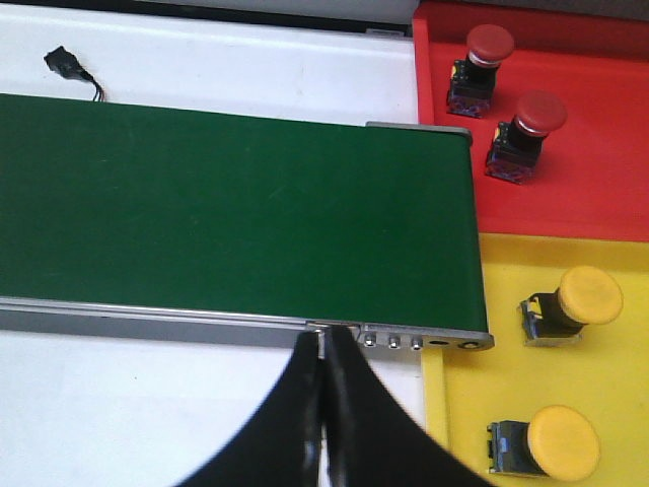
3D dist the yellow button located at [562, 438] to the red tray located at [586, 192]: 24.2 centimetres.
the yellow button located at [562, 438] distance to camera: 26.5 centimetres.
the red button located at [490, 41] width across: 3.7 centimetres.
the yellow tray located at [598, 375] camera depth: 35.9 centimetres.
